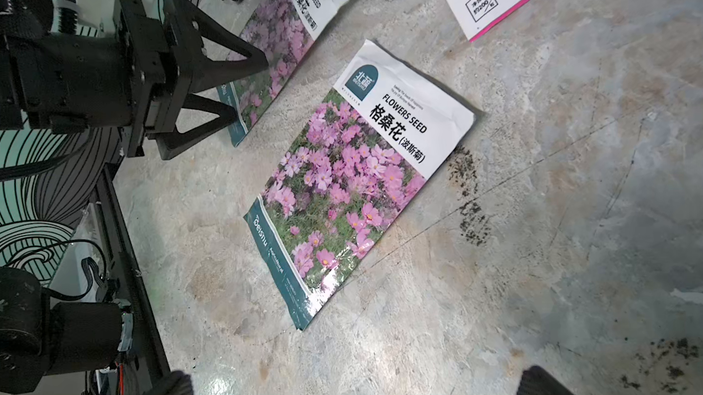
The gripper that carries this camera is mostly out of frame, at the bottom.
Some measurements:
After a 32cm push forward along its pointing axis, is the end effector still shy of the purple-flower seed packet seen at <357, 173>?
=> No.
